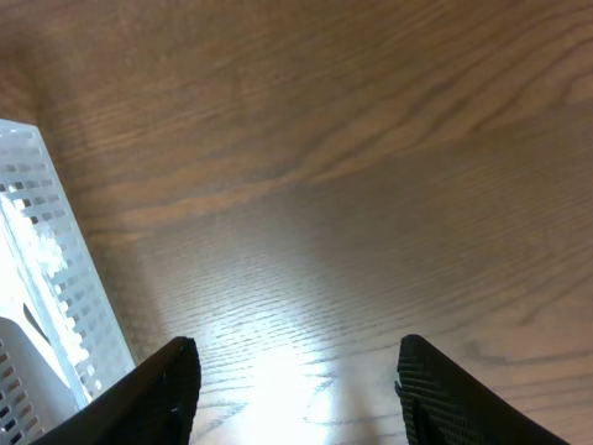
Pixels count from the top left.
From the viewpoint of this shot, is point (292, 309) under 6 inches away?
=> No
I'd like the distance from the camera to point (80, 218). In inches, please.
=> ~13.7 inches
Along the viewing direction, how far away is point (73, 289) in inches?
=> ~12.5 inches
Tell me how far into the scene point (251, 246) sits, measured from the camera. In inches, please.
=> ~13.8 inches
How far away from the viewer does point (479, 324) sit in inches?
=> ~14.2 inches
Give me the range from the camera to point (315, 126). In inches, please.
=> ~13.0 inches
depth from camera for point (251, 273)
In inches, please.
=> ~14.0 inches
